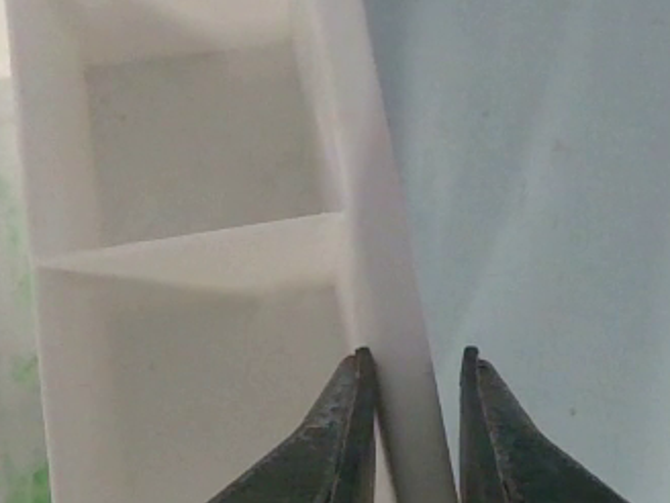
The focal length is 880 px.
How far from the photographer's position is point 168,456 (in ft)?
0.602

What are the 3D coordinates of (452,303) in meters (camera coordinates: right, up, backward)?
(0.056, -0.025, -0.415)

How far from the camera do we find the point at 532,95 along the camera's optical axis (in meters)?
0.442

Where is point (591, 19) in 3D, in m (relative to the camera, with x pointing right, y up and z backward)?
(0.135, 0.122, -0.454)

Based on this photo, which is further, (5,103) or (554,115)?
(554,115)

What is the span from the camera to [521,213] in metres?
0.427

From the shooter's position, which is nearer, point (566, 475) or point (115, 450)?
point (566, 475)

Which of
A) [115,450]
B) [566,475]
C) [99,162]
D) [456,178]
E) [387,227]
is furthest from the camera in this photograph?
[456,178]

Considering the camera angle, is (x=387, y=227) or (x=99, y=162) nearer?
(x=387, y=227)

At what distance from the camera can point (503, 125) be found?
17.25 inches

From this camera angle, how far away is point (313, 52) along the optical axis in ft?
0.572

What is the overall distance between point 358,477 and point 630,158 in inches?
14.77

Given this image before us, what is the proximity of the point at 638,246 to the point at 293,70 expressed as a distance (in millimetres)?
272

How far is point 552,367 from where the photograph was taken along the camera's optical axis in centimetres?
40.8

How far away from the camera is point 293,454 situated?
9.9cm

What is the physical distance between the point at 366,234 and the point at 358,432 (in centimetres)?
4.6

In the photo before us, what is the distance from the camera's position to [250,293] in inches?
7.38

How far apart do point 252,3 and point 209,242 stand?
65 millimetres

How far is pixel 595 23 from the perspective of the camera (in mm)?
453

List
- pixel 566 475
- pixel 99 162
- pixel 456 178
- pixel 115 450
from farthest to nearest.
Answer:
pixel 456 178
pixel 99 162
pixel 115 450
pixel 566 475

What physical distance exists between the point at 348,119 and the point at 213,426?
72 mm

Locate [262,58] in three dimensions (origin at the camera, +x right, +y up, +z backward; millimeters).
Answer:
(-16, 45, -210)

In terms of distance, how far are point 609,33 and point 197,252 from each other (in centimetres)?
35.0
